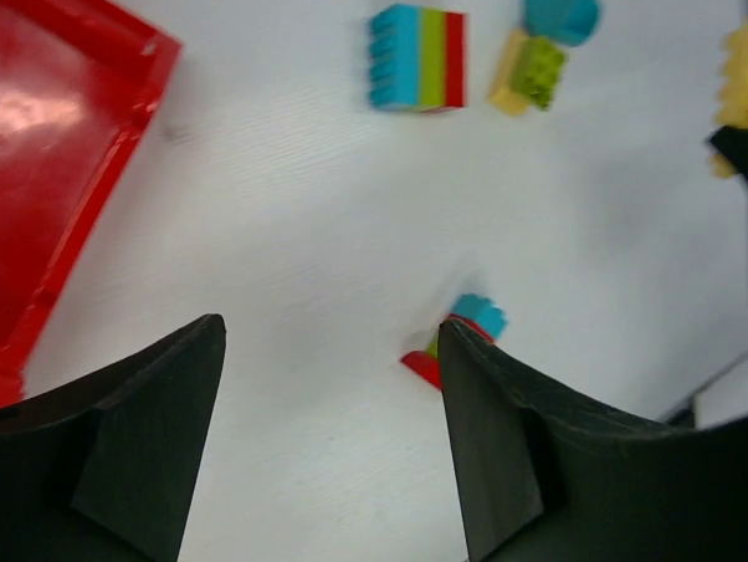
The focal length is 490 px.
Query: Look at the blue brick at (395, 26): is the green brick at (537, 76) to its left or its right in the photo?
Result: right
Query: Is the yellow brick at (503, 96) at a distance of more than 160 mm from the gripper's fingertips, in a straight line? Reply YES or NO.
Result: YES
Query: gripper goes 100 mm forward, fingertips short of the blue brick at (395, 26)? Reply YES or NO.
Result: YES
